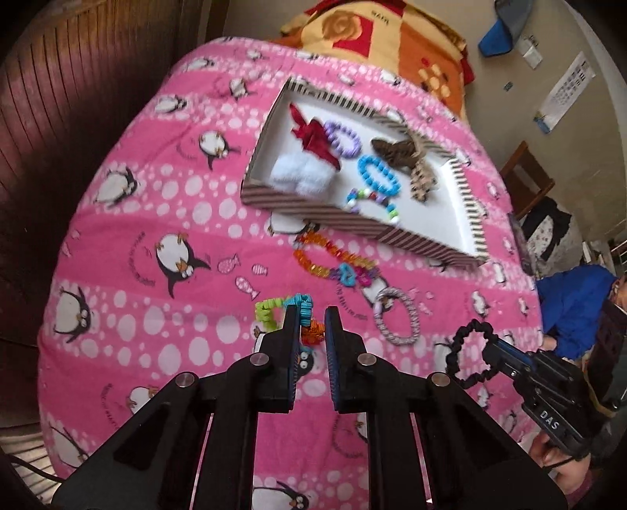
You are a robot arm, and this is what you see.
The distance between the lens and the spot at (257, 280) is 20 centimeters.
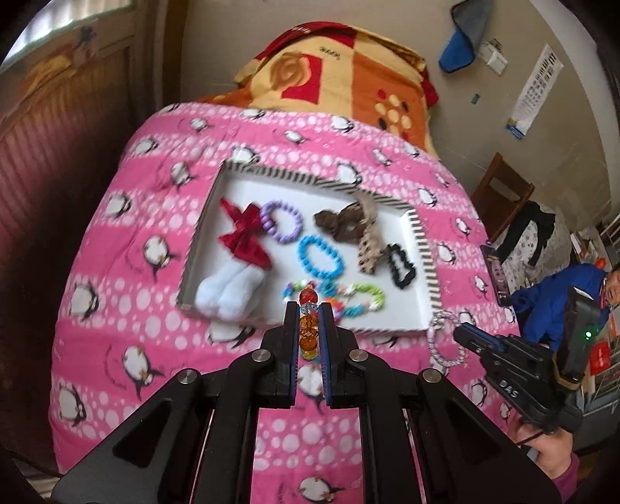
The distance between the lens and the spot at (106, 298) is 20 centimeters.
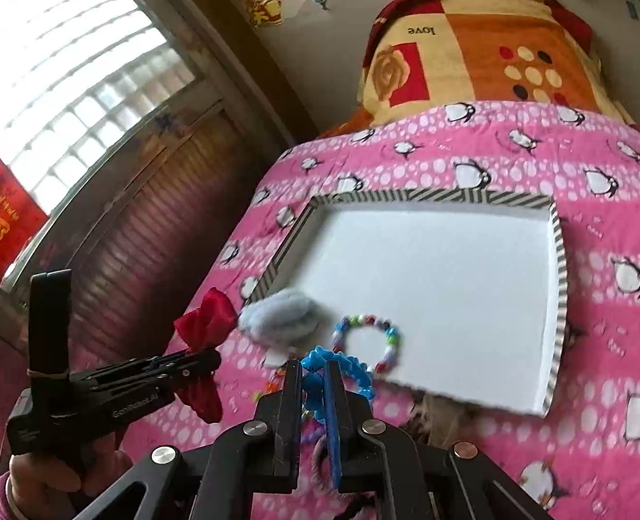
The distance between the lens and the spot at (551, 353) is 17 centimeters.
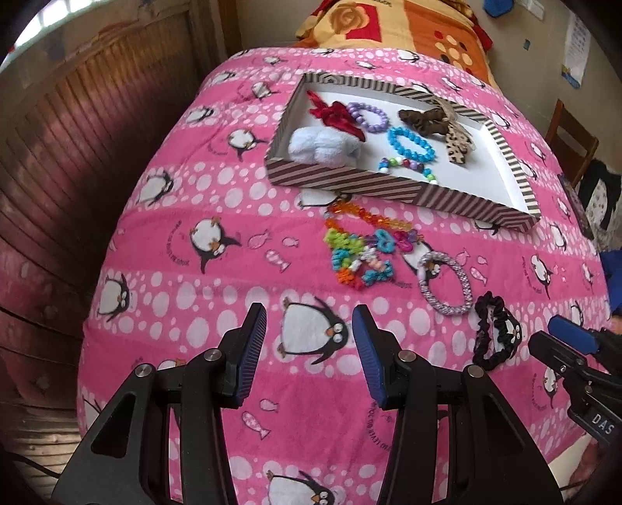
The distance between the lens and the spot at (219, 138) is 26 centimeters.
